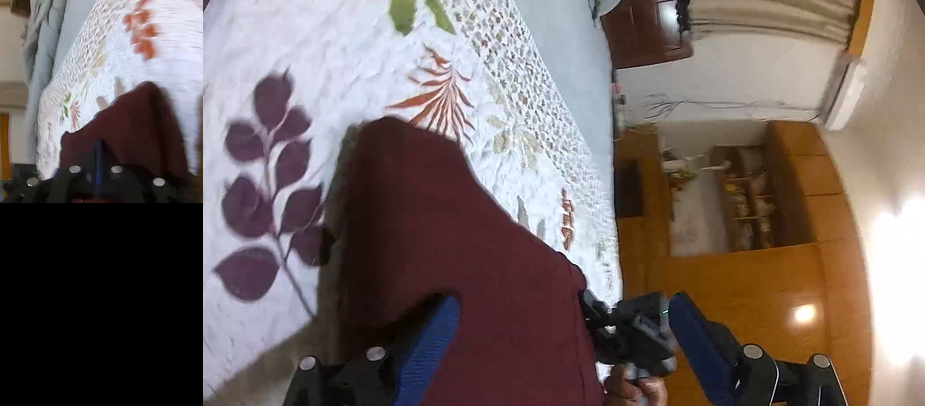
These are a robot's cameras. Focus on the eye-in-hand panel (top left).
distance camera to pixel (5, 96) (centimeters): 127.6
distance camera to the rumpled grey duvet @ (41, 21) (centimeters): 67.9
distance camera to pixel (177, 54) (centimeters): 9.2
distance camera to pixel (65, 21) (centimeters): 58.5
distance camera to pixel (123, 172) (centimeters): 7.6
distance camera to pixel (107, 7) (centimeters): 22.0
